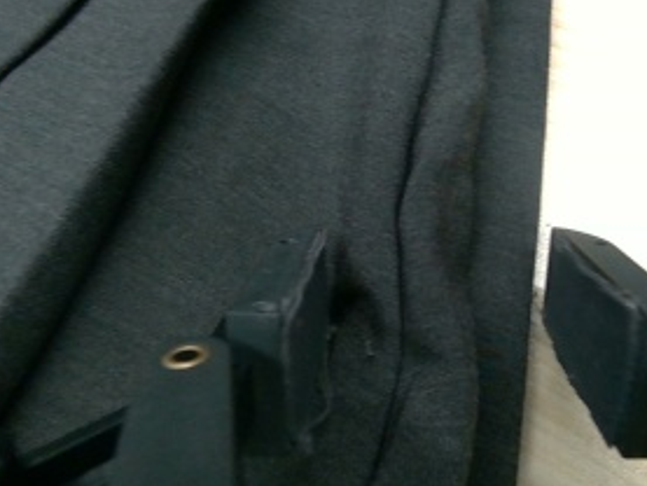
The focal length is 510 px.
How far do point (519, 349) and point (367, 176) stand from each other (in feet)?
0.165

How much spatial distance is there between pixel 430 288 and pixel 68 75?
4.82 inches

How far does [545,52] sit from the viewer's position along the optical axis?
12.7cm

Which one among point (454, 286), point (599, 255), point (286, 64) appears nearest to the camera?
point (599, 255)

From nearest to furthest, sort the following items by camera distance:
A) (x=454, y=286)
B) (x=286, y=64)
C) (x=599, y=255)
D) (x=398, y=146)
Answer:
(x=599, y=255) < (x=454, y=286) < (x=398, y=146) < (x=286, y=64)

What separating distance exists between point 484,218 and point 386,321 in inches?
1.32

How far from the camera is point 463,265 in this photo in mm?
101

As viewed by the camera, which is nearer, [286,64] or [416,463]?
[416,463]

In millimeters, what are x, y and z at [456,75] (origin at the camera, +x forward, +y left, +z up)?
(126, -34, 43)

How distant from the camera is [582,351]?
0.249ft

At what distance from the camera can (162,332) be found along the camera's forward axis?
0.115 meters

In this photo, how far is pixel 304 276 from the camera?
0.079 metres

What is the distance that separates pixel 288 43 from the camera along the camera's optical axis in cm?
15.5

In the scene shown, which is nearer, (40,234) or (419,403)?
(419,403)

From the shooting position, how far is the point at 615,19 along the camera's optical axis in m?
0.124

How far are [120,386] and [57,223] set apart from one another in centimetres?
4.3

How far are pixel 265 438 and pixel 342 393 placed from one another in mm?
27

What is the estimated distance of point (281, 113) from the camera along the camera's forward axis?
14.0 centimetres

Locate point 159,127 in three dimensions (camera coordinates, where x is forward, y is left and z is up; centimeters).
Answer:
(15.4, 4.6, 3.4)

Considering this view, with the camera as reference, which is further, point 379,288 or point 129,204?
point 129,204

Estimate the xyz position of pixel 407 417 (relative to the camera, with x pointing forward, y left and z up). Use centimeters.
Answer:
(9.2, -1.6, -3.2)

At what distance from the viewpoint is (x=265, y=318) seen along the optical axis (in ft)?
0.228

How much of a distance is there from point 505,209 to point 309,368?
2.31 inches
